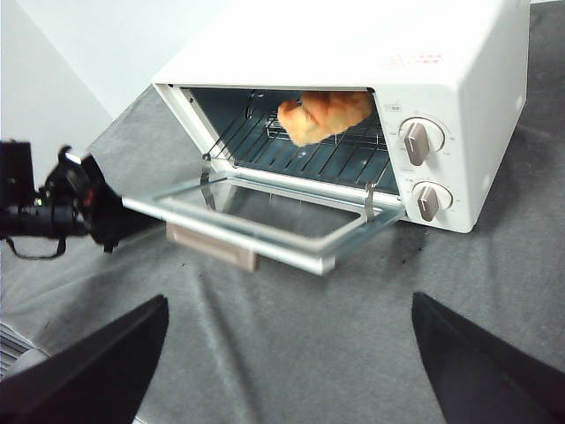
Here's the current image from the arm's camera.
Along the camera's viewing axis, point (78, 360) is 8.3 cm out.
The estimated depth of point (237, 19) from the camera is 48.6 cm.
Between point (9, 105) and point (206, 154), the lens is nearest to point (206, 154).
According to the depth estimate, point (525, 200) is 42.3 cm from the camera.
